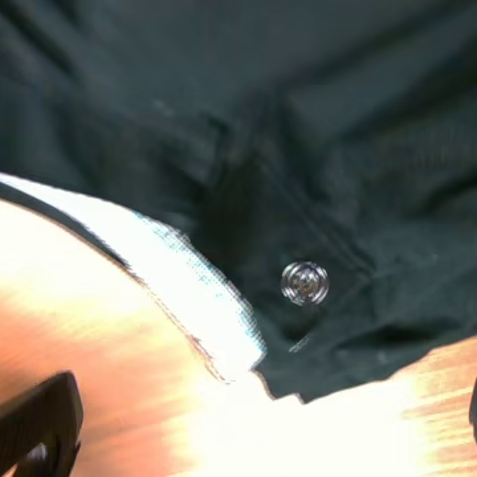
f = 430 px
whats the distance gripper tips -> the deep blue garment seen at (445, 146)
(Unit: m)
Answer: 0.127
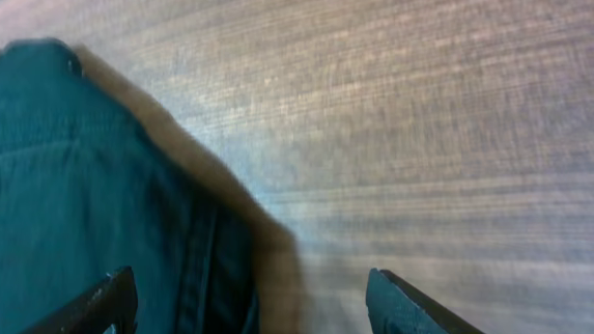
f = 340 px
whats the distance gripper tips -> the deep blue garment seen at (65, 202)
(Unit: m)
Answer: 0.103
